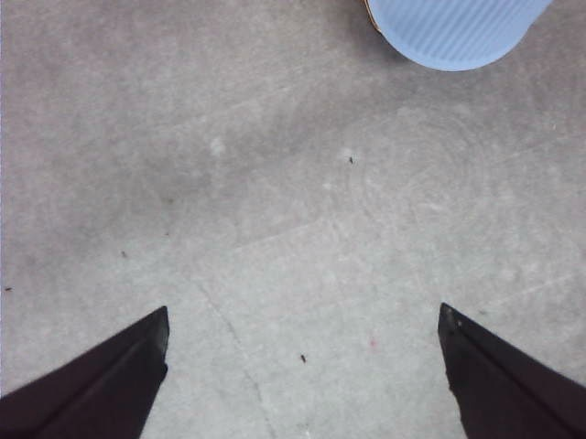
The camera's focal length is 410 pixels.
[request] How far into the scene is the racked cup at 453,32, counting from the camera (inches)? Just the number.
[reply] 7
[request] What's the distance to the spot at 396,80 from the camera position (inches)? Just the number.
[reply] 10
[request] Is it more than 5 in from the camera to the spot at 56,390? Return a boolean.
[reply] False
[request] How far back from the lens is the spot at 68,24 (inches)? Just the number.
[reply] 10
[request] From the camera, how far is the spot at 542,137 (inches)? Just the number.
[reply] 10
[request] What is the distance between the camera and the spot at 87,156 (inches)? Just the number.
[reply] 10
